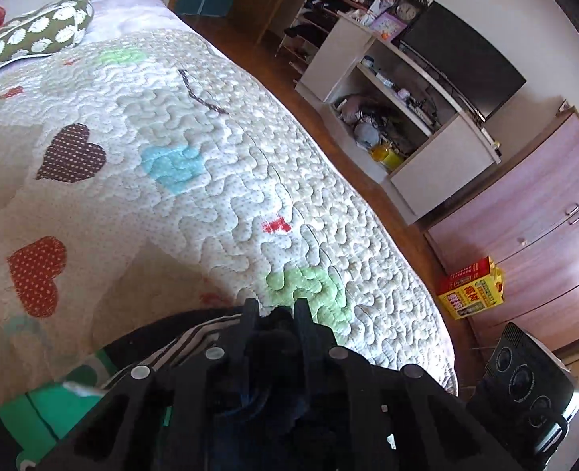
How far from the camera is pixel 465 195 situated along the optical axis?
1.071 meters

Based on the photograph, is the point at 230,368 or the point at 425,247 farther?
the point at 425,247

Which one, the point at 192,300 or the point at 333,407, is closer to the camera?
the point at 333,407

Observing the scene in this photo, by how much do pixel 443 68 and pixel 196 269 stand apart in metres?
1.630

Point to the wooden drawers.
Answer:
(538, 229)

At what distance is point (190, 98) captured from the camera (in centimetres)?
23.0

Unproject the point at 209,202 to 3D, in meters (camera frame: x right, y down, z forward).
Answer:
(-0.063, -0.027, 0.187)

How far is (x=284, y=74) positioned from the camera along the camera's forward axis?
61.99 inches

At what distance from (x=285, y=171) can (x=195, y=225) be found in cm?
10.9

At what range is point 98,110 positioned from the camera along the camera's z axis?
173 mm

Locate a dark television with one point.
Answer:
(466, 53)

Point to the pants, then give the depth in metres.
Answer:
(182, 332), 0.128 metres

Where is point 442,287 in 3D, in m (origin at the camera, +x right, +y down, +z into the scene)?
(0.908, 0.296, 1.227)

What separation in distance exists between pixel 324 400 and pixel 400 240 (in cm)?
128.2

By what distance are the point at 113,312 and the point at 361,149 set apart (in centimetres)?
136.0

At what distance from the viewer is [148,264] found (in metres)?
0.145

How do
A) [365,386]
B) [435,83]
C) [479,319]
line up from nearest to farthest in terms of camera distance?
[365,386] < [435,83] < [479,319]

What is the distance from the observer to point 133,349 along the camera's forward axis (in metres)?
0.111

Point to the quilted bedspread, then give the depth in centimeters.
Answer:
(206, 197), 18.8 centimeters

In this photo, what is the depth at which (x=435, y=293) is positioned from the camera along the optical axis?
1202 mm

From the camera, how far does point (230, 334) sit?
8.9 centimetres
